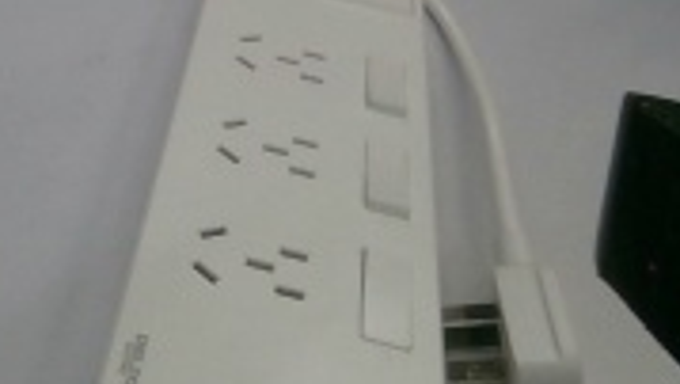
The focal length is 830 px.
The depth of pixel 93,150 is 26.8 cm.
The camera is separated from pixel 465,24 by 37.9 cm.
The distance separating pixel 93,150 and pixel 176,378 is roughly 9.8 cm.
The photo places pixel 176,378 at a depth of 20.2 cm.
Pixel 389,112 has a depth from the camera of 28.7 cm.
